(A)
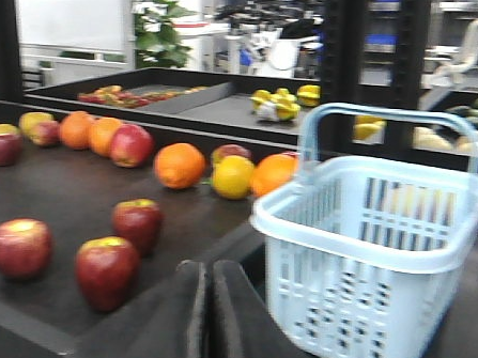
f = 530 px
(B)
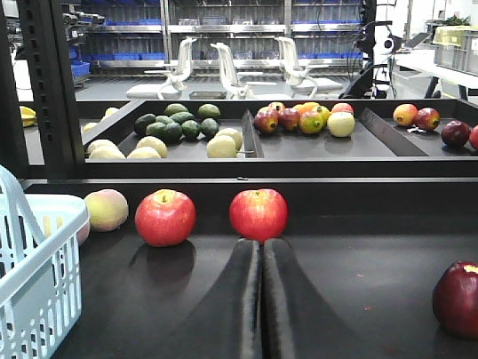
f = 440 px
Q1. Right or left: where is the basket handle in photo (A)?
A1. right

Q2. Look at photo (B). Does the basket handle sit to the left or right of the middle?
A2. left

